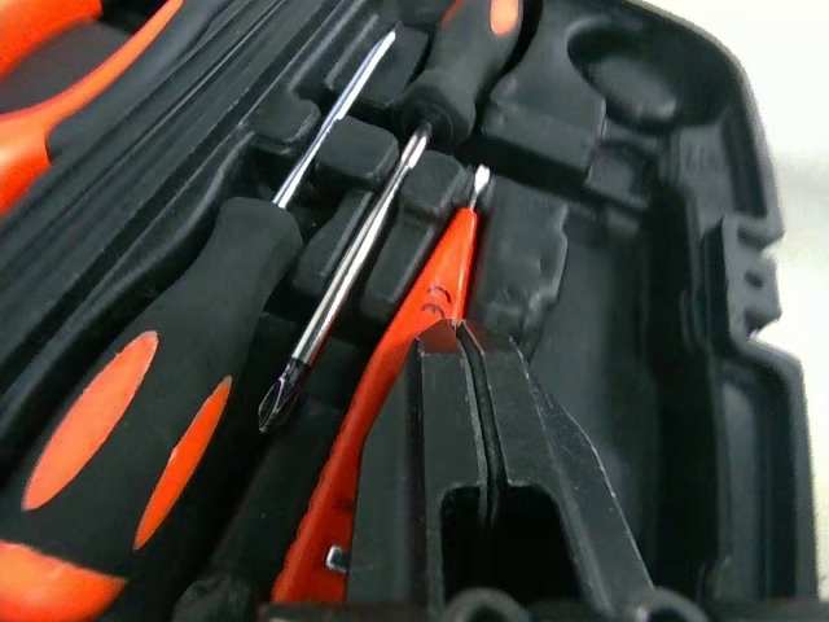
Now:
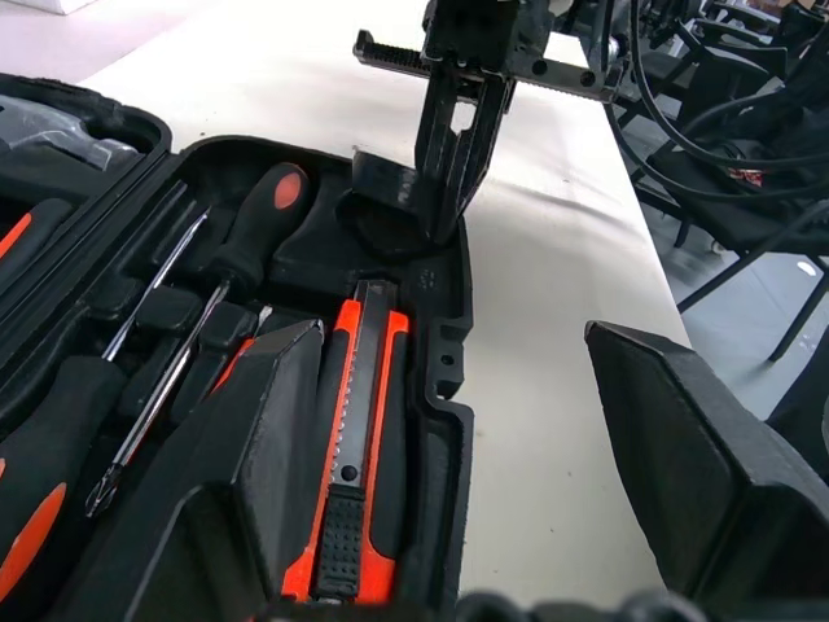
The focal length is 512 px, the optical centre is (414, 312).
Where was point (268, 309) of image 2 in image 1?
[485, 170]
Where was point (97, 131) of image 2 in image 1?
out of view
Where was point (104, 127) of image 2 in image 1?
out of view
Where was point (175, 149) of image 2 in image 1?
out of view
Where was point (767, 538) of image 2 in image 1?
on the gripper
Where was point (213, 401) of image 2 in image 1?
on the gripper
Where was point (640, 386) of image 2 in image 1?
on the gripper
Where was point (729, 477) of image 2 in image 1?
on the gripper
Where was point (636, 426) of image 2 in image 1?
on the gripper
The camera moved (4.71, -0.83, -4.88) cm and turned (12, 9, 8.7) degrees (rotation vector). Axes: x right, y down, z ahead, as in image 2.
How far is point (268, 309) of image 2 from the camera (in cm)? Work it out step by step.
In image 1: (485, 170)
Lens distortion: small
With the camera's turn undone = (485, 170) rotated by (-12, -9, -8.7) degrees = (390, 278)
Shift in x = 390 - 268 = 122 px
Pixels from centre = 390 - 414 = -24 px
Depth = (focal length × move right - pixels from centre × move ahead) / shift = (512 × 4.71 - (-24) × (-4.88)) / 122 = (2411.52 - 117.12) / 122 = 2294.4 / 122 = 18.8 cm
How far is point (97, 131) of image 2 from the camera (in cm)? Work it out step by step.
In image 1: out of view, so can't triangulate
Depth ≈ 24.4 cm
